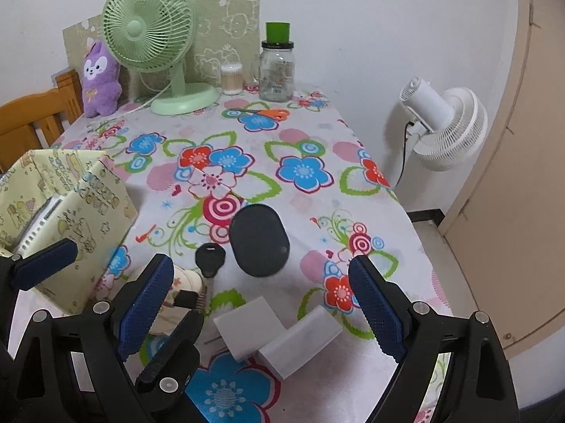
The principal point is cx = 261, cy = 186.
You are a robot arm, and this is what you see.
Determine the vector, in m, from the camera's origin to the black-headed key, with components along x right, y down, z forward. (-0.049, 0.069, 0.230)
